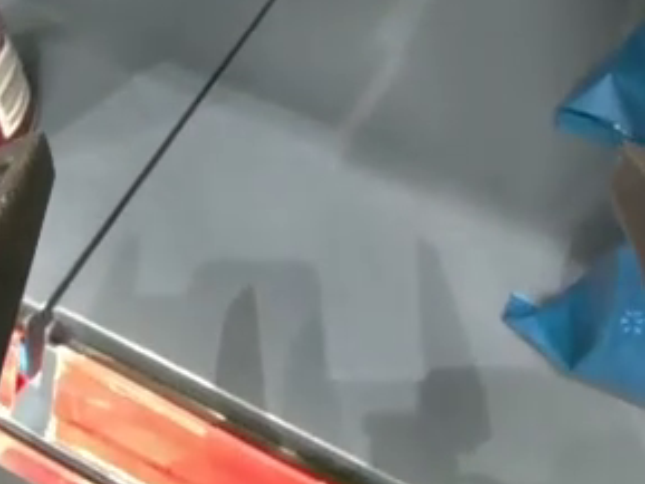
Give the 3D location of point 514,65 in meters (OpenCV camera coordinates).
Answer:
(0.089, -0.083, 0.343)

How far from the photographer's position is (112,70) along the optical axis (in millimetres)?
315

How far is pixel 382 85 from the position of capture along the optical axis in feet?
1.074

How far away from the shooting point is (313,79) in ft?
1.065

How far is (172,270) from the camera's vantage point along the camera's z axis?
26.8 centimetres

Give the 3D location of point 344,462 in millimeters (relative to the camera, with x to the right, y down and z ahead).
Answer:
(6, 69, 238)

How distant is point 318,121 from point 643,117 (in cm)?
13.3

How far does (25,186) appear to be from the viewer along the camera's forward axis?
109mm

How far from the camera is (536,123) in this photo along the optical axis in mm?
325

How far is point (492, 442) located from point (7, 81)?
211mm

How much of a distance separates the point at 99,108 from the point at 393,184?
12.8 cm

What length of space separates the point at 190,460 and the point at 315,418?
45 millimetres

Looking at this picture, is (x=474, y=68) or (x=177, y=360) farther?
(x=474, y=68)

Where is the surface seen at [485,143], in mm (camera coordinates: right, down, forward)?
(69, -42, 315)

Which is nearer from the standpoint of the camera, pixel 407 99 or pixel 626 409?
pixel 626 409

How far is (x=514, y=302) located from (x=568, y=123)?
9.7cm

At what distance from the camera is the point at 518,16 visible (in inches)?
14.18

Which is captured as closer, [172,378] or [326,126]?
[172,378]

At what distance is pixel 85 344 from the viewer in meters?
0.257

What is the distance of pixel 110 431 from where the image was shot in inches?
10.13

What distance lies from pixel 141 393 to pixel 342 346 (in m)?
0.070
